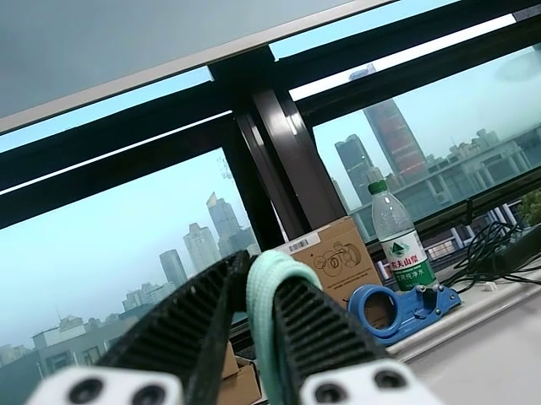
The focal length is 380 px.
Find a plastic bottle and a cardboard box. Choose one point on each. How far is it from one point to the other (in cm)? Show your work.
Plastic bottle: at (410, 267), depth ≈ 43.9 cm
Cardboard box: at (333, 249), depth ≈ 44.4 cm
Gap in the image plane ≈ 8.9 cm
Depth gap = 44.4 - 43.9 = 0.5 cm
Distance = √(gap in the image plane² + depth gap²) = √(8.9² + 0.5²) = 8.9 cm
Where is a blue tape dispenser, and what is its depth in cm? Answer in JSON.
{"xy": [414, 310], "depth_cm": 41.3}
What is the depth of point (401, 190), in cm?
69.0
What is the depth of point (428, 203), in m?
0.68
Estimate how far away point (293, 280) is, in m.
0.12
